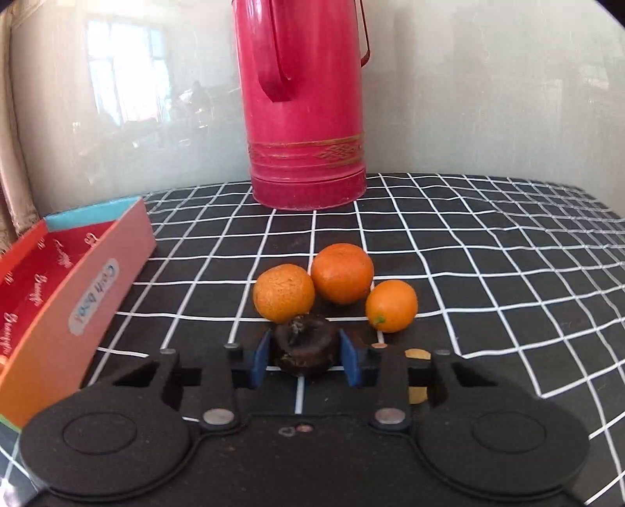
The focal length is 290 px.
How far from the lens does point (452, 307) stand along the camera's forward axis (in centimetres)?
18.1

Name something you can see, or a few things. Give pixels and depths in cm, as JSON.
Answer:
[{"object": "tall red thermos jug", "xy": [307, 105], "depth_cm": 26.1}, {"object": "dark brown fruit", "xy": [306, 345], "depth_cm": 12.8}, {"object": "open red box", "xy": [74, 281], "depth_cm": 14.7}]

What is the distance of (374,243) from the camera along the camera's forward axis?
0.839 feet

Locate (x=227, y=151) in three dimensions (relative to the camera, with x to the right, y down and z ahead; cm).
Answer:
(-12.3, -18.1, 42.7)

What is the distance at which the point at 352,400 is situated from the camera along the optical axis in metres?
0.135

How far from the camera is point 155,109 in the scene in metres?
0.386

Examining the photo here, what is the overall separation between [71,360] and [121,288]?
0.086 m

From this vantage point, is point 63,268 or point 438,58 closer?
point 63,268

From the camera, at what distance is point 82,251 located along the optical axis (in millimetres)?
277

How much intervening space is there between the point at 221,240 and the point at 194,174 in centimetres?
23.5

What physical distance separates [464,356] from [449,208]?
8.35 inches

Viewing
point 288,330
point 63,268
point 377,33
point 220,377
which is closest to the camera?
point 220,377

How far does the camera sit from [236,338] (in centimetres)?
17.6

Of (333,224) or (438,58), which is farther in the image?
(438,58)

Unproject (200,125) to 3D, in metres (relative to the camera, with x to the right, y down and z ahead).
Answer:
(-0.166, -0.222, 0.404)

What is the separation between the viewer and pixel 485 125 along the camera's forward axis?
0.370 metres

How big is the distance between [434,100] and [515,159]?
0.190 metres

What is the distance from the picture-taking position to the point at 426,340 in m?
0.161
